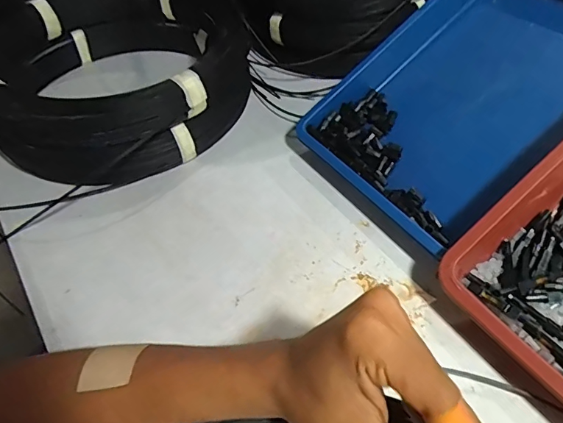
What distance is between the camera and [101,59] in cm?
68.2

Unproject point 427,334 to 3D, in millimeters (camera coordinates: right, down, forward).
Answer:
(117, 99, 359)

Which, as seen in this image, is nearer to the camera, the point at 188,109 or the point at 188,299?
the point at 188,299

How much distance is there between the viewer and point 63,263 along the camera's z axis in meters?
0.424

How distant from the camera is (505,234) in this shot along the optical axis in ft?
1.229

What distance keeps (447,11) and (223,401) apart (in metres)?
0.482

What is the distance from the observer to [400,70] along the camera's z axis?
520 mm

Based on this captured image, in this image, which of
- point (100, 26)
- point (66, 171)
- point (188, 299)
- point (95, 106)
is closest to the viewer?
point (188, 299)

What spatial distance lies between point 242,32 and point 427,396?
43.1 centimetres

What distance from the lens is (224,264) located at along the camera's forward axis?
16.68 inches

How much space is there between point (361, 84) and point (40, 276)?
378 mm

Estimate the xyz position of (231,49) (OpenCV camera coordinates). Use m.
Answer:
(-0.054, -0.176, 0.499)

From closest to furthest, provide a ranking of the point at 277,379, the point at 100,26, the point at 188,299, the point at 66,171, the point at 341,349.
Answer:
the point at 341,349, the point at 277,379, the point at 188,299, the point at 66,171, the point at 100,26

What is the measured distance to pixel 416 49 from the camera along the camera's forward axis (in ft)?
1.707

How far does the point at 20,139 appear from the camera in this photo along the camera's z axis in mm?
472

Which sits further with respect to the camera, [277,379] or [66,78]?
[66,78]

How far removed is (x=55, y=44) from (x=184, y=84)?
284 millimetres

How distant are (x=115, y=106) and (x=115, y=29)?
0.283 m

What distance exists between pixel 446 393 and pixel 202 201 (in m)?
0.335

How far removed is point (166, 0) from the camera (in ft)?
2.055

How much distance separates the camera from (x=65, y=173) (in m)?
0.501

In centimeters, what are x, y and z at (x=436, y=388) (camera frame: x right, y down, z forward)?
(6.8, 7.8, 19.5)

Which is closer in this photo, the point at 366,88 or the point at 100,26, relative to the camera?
the point at 366,88
